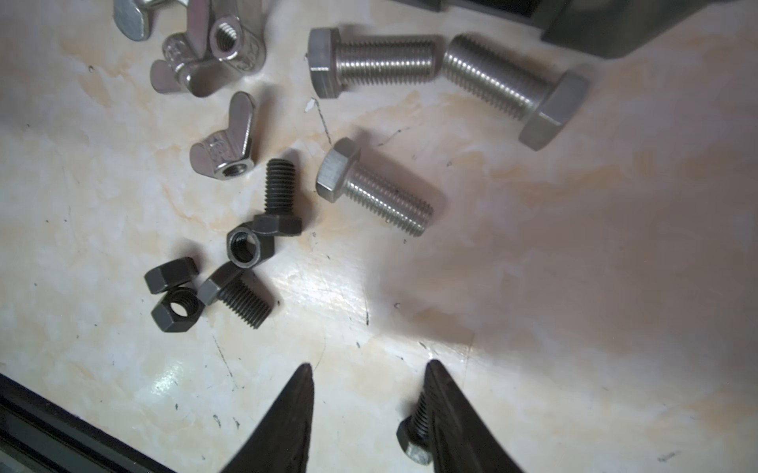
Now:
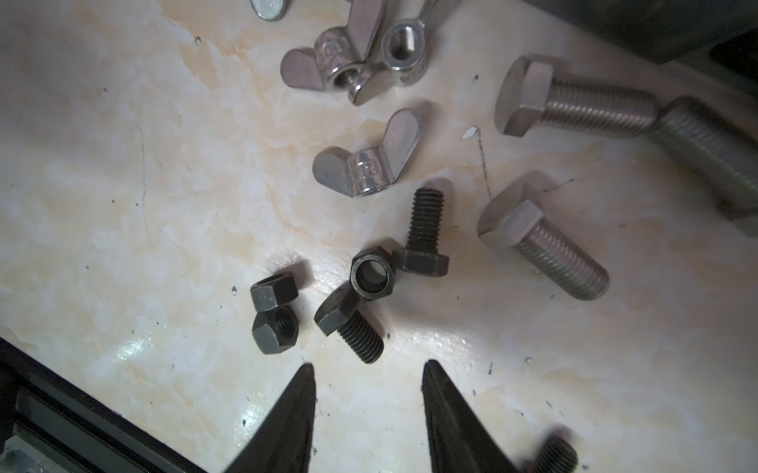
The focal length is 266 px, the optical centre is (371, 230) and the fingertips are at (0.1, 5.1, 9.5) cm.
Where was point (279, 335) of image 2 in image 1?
[175, 313]
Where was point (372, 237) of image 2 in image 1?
[248, 213]
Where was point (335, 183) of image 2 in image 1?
[206, 169]
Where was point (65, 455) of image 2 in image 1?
[40, 462]
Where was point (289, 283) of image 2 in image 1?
[180, 265]
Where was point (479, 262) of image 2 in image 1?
[339, 220]
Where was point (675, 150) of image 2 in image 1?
[465, 84]
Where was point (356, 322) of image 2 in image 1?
[240, 292]
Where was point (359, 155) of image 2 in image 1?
[212, 139]
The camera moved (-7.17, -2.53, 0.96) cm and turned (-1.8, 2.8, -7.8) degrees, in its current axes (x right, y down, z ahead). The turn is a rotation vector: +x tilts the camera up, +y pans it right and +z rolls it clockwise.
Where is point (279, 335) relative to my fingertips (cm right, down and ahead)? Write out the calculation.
In image 1: (175, 313)
Lens distortion: small
Corrected for the turn = (175, 313) rotated by (1.8, -2.8, 7.8) degrees = (147, 278)
Disparity in x = 147 - 279 = -132 px
Pixels from centre = 147 - 371 = -224 px
Depth = (focal length * move right - pixels from centre * move ahead) / disparity = (266 * (-7.17) - (-224) * 0.96) / (-132) = (-1907.22 - (-215.04)) / (-132) = -1692.18 / (-132) = 12.8 cm
Right of the camera ≈ -4.5 cm
Down from the camera ≈ 4.8 cm
Offset = (right, down, depth) - fingertips = (-4.5, 4.8, 12.8) - (0.1, 5.1, 9.5) = (-4.6, -0.3, 3.3) cm
Would the fingertips close on that exact spot? no
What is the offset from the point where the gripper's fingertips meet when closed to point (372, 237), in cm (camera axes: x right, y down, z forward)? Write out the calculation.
In image 1: (248, 213)
Lens distortion: small
Corrected for the turn = (248, 213) rotated by (1.8, -2.8, 7.8) degrees = (236, 186)
Disparity in x = 236 - 372 = -136 px
Pixels from centre = 236 - 371 = -135 px
Depth = (focal length * move right - pixels from centre * move ahead) / disparity = (266 * (-7.17) - (-135) * 0.96) / (-136) = (-1907.22 - (-129.6)) / (-136) = -1777.62 / (-136) = 13.1 cm
Right of the camera = (x - centre x) * depth / focal length = (372 - 371) * 13.1 / 266 = 0.0 cm
Down from the camera = (y - centre y) * depth / focal length = (237 - 230) * 13.1 / 266 = 0.3 cm
Offset = (right, down, depth) - fingertips = (0.0, 0.3, 13.1) - (0.1, 5.1, 9.5) = (-0.1, -4.8, 3.6) cm
Would the fingertips close on that exact spot? no
